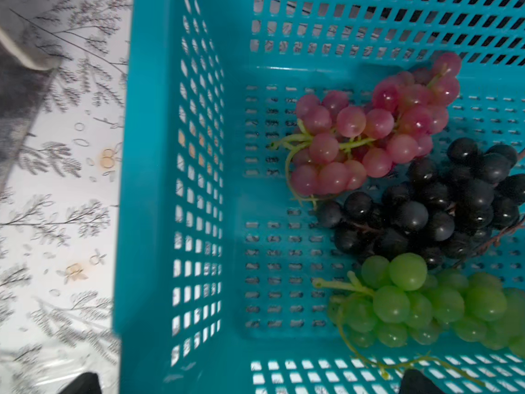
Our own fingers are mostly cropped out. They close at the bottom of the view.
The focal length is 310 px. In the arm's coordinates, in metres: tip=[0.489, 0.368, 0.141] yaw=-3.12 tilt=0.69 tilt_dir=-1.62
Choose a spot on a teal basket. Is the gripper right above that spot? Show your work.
Teal basket: pixel (165, 176)
Going straight down, the gripper lands at: (237, 341)
Offset right in the image ≈ -0.030 m
Offset up in the image ≈ 0.066 m
Image right, in the arm's axes = (cos(yaw), sin(yaw)) = (cos(-3.12), sin(-3.12)) = (-1.000, -0.022)
Image up, in the arm's axes = (-sin(yaw), cos(yaw)) = (0.022, -1.000)
Move = offset right × image right + offset up × image up = -0.030 × (-1.000, -0.022) + 0.066 × (0.022, -1.000) = (0.031, -0.065) m
New position = tip + move = (0.489, 0.368) + (0.031, -0.065) = (0.520, 0.303) m
Distance to move = √(0.031² + (-0.065)²) = 0.072 m
Lined up (within 0.02 m)? 0.072 ≥ 0.02, so no
